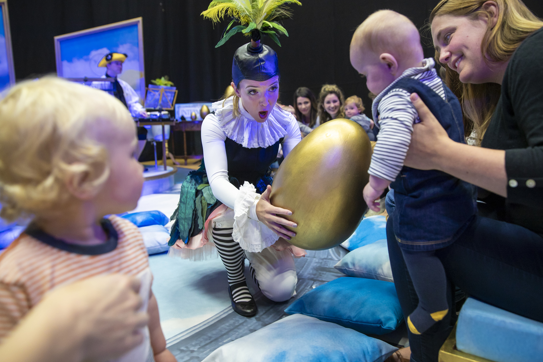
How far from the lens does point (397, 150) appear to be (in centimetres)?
83

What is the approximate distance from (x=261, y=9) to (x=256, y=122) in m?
0.47

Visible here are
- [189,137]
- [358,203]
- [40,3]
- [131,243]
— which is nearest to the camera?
[131,243]

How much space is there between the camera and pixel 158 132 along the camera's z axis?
20.9 ft

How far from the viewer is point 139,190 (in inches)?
24.1

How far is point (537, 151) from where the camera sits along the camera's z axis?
73 centimetres

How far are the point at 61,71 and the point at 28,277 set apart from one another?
7931 millimetres

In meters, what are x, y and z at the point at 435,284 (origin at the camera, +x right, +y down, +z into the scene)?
(0.40, 0.25, 0.91)

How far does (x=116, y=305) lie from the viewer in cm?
51

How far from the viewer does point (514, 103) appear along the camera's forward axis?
820 millimetres

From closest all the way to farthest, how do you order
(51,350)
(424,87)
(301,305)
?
1. (51,350)
2. (424,87)
3. (301,305)

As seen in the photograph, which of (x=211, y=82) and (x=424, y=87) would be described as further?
(x=211, y=82)

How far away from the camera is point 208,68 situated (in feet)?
26.5

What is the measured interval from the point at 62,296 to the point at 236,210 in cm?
96

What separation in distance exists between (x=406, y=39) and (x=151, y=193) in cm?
376

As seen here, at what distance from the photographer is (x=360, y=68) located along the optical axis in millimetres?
1004

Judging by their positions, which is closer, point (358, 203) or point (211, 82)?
point (358, 203)

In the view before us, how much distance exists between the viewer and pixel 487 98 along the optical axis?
1.23m

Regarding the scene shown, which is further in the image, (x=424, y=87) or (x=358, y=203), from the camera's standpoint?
(x=358, y=203)

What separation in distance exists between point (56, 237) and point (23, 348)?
0.55 ft

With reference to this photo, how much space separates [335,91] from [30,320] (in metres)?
4.22

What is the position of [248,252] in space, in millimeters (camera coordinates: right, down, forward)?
(-106, 337, 1775)

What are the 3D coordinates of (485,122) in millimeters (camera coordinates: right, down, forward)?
(704, -192, 1233)
